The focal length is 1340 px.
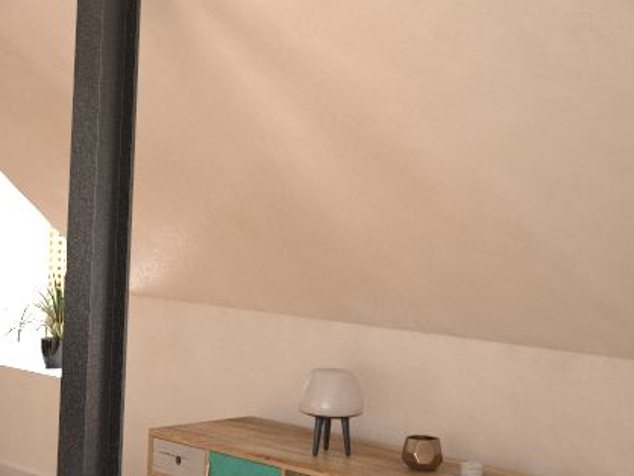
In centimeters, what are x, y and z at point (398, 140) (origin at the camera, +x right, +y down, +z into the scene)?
(25, -31, 421)

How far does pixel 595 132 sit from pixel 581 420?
1405 millimetres

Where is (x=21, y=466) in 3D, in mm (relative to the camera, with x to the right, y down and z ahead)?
(-1552, 1194, 7134)

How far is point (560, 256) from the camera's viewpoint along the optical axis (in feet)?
14.1

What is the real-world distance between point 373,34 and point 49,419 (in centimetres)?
382

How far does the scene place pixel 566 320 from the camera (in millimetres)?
4604

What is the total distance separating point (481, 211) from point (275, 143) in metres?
0.77

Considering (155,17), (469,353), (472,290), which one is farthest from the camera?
(469,353)

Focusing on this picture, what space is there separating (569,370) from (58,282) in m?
3.90

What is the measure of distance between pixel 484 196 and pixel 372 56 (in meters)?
0.62

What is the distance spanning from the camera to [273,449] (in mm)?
5128

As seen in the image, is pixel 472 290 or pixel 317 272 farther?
pixel 317 272

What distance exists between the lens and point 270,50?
415 cm

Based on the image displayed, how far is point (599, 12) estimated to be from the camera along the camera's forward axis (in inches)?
129

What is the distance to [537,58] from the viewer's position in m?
3.55

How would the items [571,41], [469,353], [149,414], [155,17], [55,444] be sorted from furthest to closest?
1. [55,444]
2. [149,414]
3. [469,353]
4. [155,17]
5. [571,41]

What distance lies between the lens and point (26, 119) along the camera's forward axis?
547 cm

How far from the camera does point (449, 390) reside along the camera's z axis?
5.14 meters

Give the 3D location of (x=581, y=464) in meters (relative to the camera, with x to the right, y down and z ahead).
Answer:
(0.91, 0.78, 4.74)

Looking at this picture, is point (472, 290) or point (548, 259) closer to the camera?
point (548, 259)

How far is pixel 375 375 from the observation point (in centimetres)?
540

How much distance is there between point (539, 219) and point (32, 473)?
381 centimetres

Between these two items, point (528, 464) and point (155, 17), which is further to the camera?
point (528, 464)
